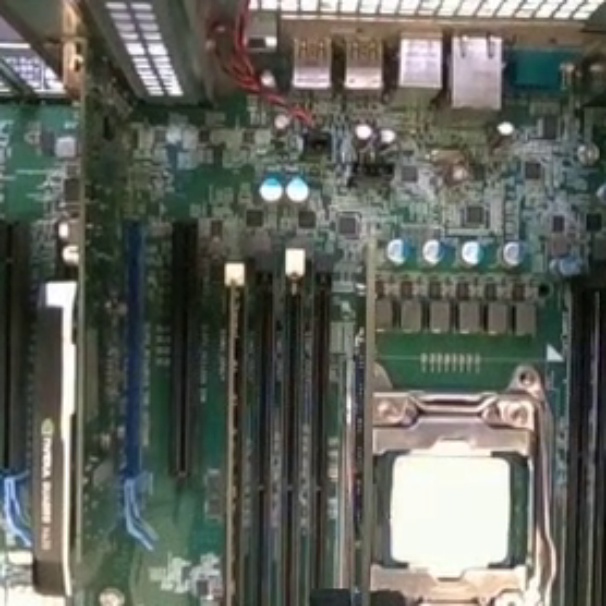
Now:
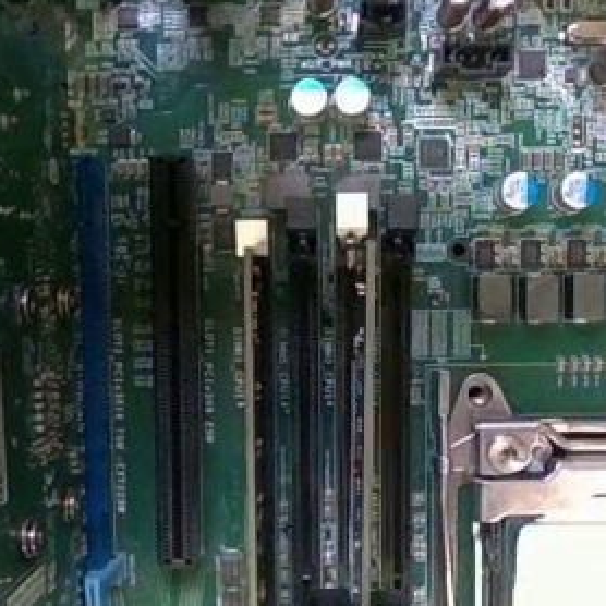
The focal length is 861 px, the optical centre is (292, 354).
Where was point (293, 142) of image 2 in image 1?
[261, 216]
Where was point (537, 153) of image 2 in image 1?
[411, 228]
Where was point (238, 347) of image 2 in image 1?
[223, 342]
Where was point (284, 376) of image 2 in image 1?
[251, 360]
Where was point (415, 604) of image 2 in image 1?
[329, 508]
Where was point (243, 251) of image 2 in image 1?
[229, 282]
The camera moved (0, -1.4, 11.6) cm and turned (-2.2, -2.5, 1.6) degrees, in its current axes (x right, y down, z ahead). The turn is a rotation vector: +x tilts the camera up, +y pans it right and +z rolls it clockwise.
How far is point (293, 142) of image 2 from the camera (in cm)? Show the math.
Same point in image 1: (261, 216)
Lens distortion: small
Without the rotation = (261, 216) rotated by (2.2, 2.5, -1.6) degrees = (294, 182)
Disparity in y = 182 - 142 = 40 px
Pixels from centre = 182 - 354 = -172 px
Depth = (focal length · move down - pixels from centre · move ahead) / disparity = (861 · (-1.4) - (-172) · 11.6) / 40 = (-1205.4 - (-1995.2)) / 40 = 789.8 / 40 = 19.7 cm
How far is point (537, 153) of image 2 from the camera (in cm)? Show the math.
Same point in image 1: (411, 228)
Lens distortion: small
Without the rotation = (411, 228) rotated by (2.2, 2.5, -1.6) degrees = (446, 189)
Disparity in x = 446 - 537 = -91 px
Pixels from centre = 446 - 292 = 154 px
Depth = (focal length · move right - pixels from centre · move ahead) / disparity = (861 · 0 - 154 · 11.6) / (-91) = (0 - 1786.4) / (-91) = -1786.4 / (-91) = 19.6 cm
